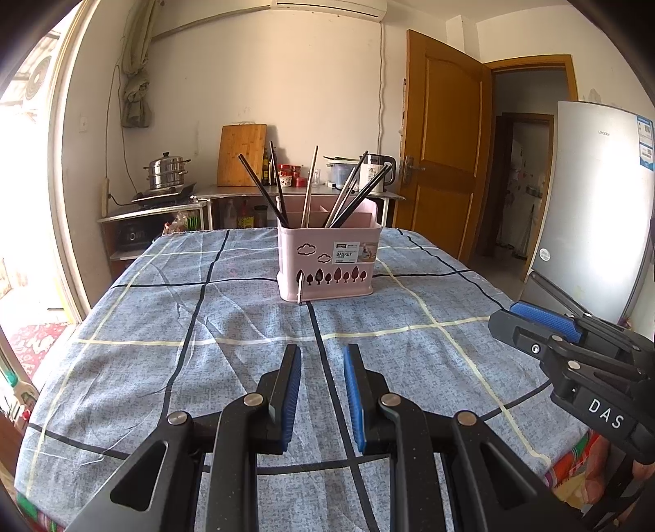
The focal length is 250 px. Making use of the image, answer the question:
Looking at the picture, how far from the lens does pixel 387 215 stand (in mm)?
1425

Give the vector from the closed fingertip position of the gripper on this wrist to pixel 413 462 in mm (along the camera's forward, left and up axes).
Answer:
(-80, -23, -11)

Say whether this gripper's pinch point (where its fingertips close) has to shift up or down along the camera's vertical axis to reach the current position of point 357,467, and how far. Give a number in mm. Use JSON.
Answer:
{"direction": "down", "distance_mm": 107}

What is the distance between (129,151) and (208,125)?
60.1 centimetres

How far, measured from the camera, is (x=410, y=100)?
3.866ft

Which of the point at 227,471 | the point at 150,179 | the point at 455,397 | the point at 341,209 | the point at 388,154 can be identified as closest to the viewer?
the point at 227,471

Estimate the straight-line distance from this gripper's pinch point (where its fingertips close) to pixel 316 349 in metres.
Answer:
0.154

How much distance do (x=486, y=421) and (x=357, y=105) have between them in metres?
1.916

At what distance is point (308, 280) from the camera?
1.204 ft

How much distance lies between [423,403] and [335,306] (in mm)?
186

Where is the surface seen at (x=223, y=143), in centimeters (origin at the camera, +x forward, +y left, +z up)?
(138.5, 67.3, 95.1)

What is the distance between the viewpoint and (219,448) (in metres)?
0.054

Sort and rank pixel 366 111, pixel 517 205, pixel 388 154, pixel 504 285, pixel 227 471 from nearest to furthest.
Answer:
1. pixel 227 471
2. pixel 366 111
3. pixel 388 154
4. pixel 504 285
5. pixel 517 205

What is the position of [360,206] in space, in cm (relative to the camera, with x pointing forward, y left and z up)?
(40.9, -6.1, 13.5)

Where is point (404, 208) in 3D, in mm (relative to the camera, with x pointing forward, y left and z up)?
(1534, -524, 513)

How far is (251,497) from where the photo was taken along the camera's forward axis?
0.143ft

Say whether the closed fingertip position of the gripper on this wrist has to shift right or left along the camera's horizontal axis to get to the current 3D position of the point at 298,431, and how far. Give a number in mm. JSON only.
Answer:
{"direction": "left", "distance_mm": 22}

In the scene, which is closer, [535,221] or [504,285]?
[504,285]

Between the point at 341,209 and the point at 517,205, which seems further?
the point at 517,205

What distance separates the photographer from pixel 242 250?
0.529 m

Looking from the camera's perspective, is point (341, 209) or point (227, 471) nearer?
point (227, 471)

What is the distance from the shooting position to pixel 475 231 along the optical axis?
173.9 centimetres

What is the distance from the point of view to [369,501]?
0.432 ft

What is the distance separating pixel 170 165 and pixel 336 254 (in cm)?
137.3

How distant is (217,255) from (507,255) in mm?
3757

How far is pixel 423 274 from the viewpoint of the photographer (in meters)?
0.472

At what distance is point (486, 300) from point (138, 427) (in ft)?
1.751
